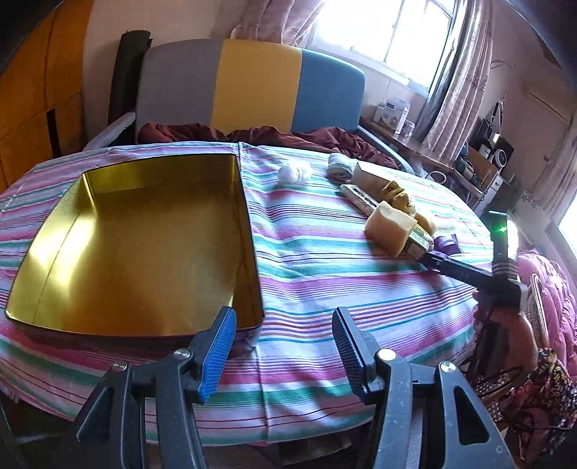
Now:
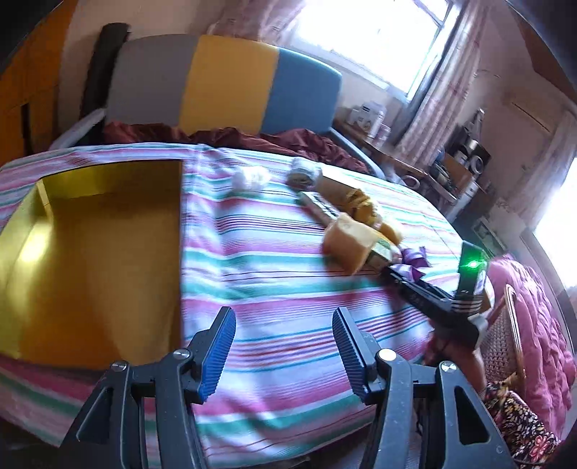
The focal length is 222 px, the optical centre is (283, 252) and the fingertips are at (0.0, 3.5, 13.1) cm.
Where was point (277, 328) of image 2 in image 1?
[333, 302]
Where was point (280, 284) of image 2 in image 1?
[333, 264]
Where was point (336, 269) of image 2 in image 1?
[379, 252]
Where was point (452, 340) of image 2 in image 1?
[495, 307]
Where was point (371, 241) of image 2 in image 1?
[411, 226]
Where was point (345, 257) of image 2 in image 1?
[387, 241]
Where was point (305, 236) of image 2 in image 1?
[349, 224]
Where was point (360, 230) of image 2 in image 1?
[399, 216]
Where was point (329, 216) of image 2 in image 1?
[369, 206]
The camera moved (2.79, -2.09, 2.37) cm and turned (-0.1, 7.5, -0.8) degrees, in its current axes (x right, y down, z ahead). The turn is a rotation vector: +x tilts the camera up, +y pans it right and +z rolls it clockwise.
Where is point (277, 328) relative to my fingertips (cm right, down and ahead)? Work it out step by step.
In image 1: (333, 302)
Lens distortion: small
Corrected for the turn = (333, 302) rotated by (0.1, -7.5, 0.8) degrees = (302, 301)
Parallax in y = 301 - 328 = -27 px
Pixels from centre = 301 - 252 = 49 px
Depth = (focal length · move down - pixels from centre · move ahead) / parallax = (222 · (-2.09) - 49 · 2.37) / (-27) = (-463.98 - 116.13) / (-27) = -580.11 / (-27) = 21.5 cm
Right of the camera ≈ -0.6 cm
Down from the camera ≈ 7.7 cm
From the fingertips = (right, down, depth) - fingertips = (-0.6, 7.7, 21.5) - (0.0, 3.5, 13.1) = (-0.6, 4.2, 8.4) cm
Would the fingertips close on that exact spot? no
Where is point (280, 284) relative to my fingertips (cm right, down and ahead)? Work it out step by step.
In image 1: (333, 264)
Lens distortion: small
Corrected for the turn = (333, 264) rotated by (0.1, -7.5, 0.8) degrees = (303, 264)
Parallax in x = 303 - 280 = 23 px
Pixels from centre = 303 - 283 = 20 px
Depth = (focal length · move right - pixels from centre · move ahead) / parallax = (222 · 2.79 - 20 · 2.37) / 23 = (619.38 - 47.4) / 23 = 571.98 / 23 = 24.9 cm
Right of the camera = (x - centre x) · depth / focal length = (280 - 283) · 24.9 / 222 = -0.3 cm
Down from the camera = (y - centre y) · depth / focal length = (284 - 252) · 24.9 / 222 = 3.6 cm
From the fingertips = (right, down, depth) - fingertips = (-0.3, 3.6, 24.9) - (0.0, 3.5, 13.1) = (-0.3, 0.1, 11.8) cm
Would the fingertips close on that exact spot? no
